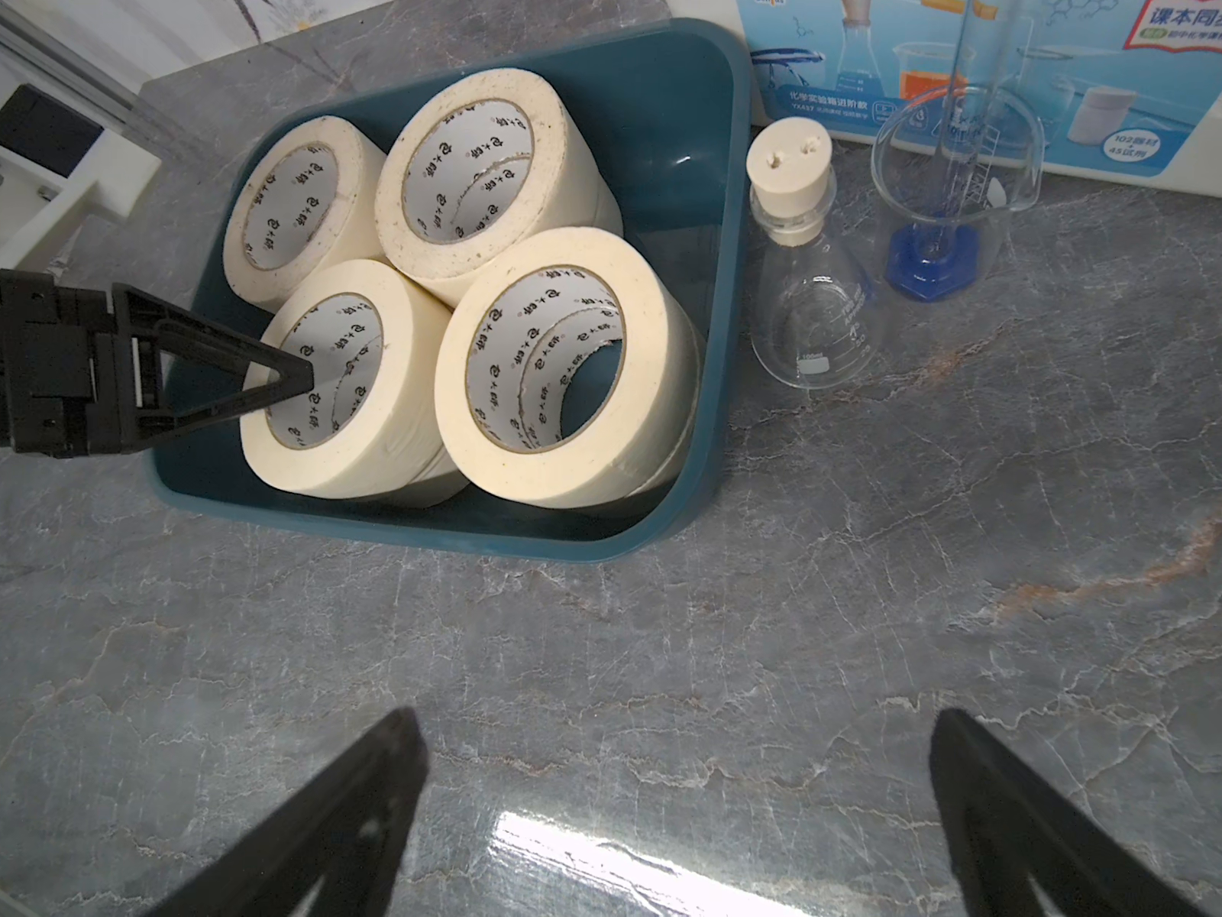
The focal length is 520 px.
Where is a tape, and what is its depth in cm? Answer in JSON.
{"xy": [489, 173], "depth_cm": 31.5}
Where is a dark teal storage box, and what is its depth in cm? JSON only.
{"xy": [653, 87], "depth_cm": 28.0}
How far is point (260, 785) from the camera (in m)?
0.313
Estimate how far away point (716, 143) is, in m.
0.297
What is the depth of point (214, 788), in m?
0.323
